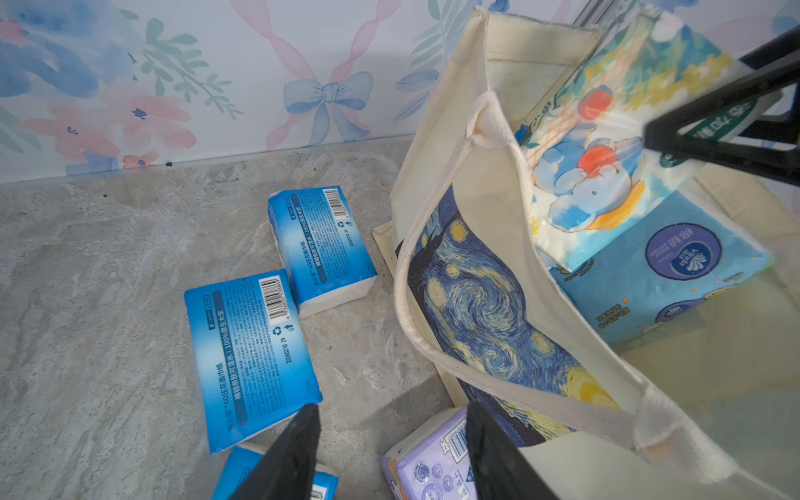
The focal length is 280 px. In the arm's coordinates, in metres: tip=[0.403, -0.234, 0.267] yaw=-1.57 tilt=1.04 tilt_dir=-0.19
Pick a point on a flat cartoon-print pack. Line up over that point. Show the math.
Flat cartoon-print pack: pixel (597, 143)
Going straight down, the gripper lands at: (323, 428)
Gap right in the image: about 0.140 m
Gap up in the image: about 0.155 m
Image right, in the arm's axes = (cos(yaw), sin(yaw)) = (cos(-1.57), sin(-1.57)) = (0.001, -1.000)
Image up, in the arm's axes = (-sin(yaw), cos(yaw)) = (1.000, 0.001)
Move = gap right * image right + gap up * image up = 0.140 * (0.001, -1.000) + 0.155 * (1.000, 0.001) = (0.155, -0.140) m
Target = tip + move = (0.403, -0.234) + (0.155, -0.140) = (0.558, -0.374) m
Distance to move = sqrt(0.155^2 + (-0.140)^2) = 0.209 m
Lined up before the move (within 0.02 m)? 0.209 >= 0.02, so no
